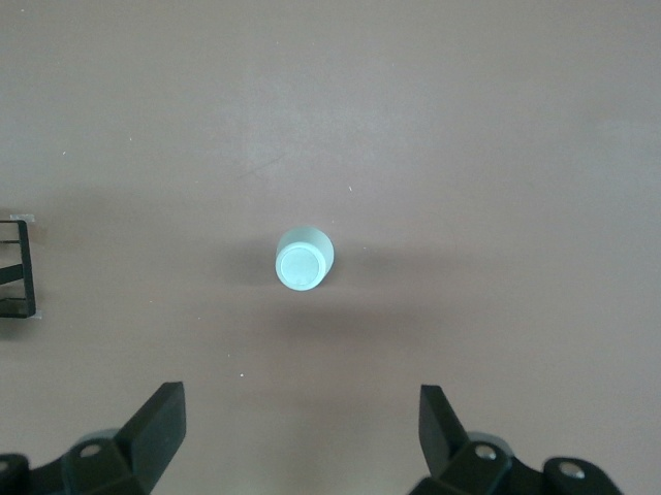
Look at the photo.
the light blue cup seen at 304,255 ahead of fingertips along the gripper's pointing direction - 28.6 centimeters
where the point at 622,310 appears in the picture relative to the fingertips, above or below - Above
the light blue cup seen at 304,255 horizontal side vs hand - Left
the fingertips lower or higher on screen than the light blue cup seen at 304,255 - Lower
